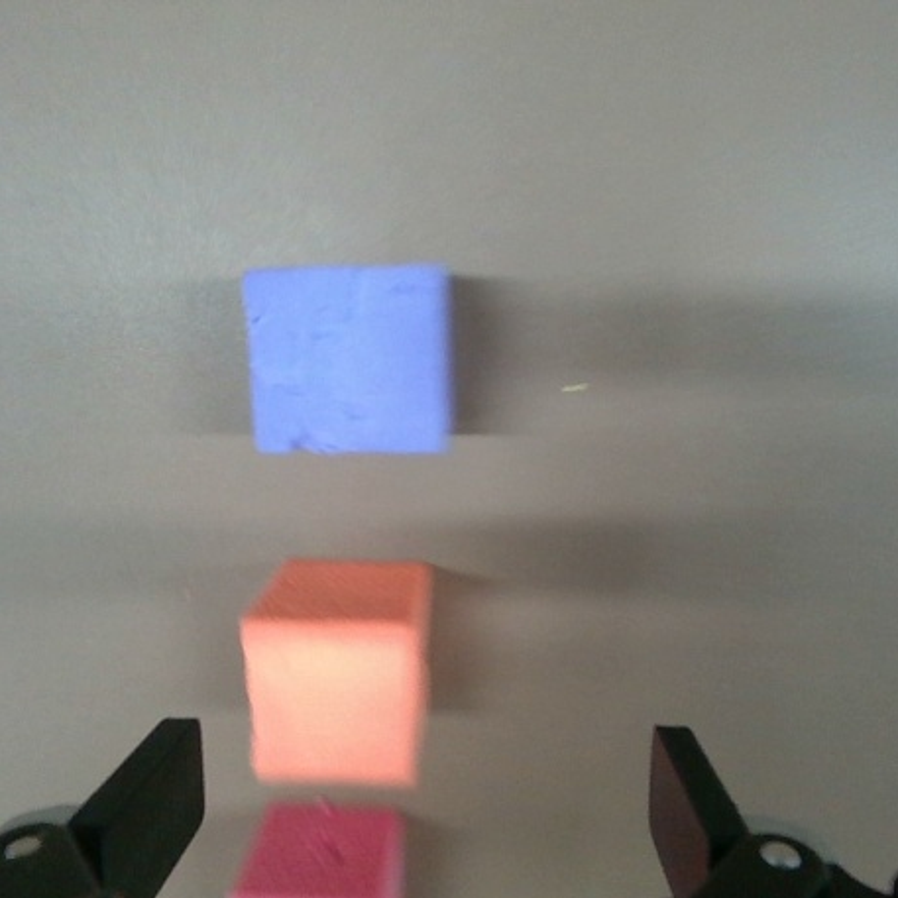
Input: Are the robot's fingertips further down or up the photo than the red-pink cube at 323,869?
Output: up
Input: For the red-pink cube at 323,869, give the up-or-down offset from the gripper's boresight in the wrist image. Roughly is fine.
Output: down: 0.11 m
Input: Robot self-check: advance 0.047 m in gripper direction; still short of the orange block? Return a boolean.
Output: true
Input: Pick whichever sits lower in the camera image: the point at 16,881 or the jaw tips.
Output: the point at 16,881
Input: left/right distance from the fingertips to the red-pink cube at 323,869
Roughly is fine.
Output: left: 0.05 m
